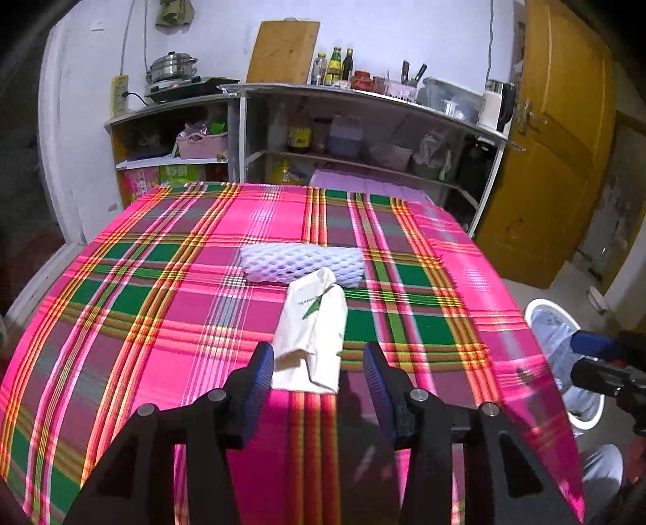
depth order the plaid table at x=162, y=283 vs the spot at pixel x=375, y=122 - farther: The spot at pixel x=375, y=122.
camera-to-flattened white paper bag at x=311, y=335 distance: 164 millimeters.
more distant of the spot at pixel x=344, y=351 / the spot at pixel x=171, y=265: The spot at pixel x=171, y=265.
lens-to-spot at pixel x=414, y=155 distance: 1036 millimeters.
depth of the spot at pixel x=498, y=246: 1066 millimeters.
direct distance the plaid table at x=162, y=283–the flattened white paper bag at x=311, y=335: 161 millimeters.
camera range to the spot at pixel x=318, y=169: 1116 millimeters.
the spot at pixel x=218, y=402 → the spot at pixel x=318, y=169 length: 1201 millimeters.
